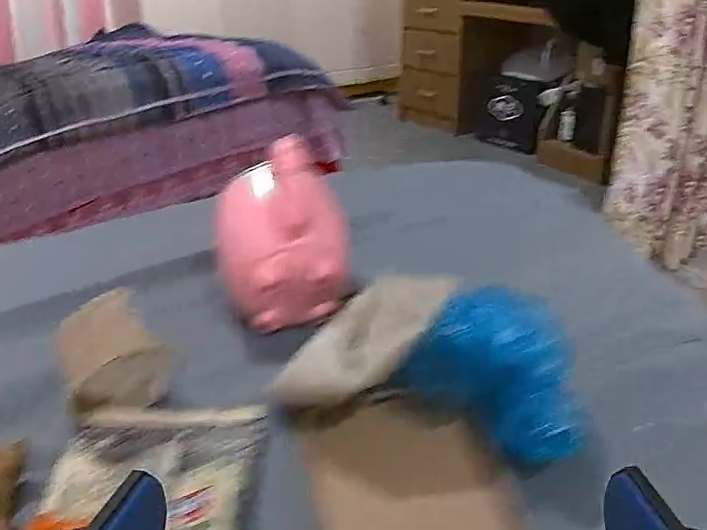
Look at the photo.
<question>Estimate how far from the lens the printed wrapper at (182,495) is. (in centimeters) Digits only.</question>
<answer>20.1</answer>
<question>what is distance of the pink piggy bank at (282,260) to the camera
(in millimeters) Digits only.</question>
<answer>266</answer>
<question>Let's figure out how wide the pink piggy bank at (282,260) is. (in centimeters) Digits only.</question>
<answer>7.4</answer>
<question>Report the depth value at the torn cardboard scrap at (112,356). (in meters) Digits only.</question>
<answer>0.221</answer>
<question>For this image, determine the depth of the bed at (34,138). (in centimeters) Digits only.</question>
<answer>85.6</answer>
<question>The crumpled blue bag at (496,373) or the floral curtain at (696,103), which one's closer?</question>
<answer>crumpled blue bag</answer>
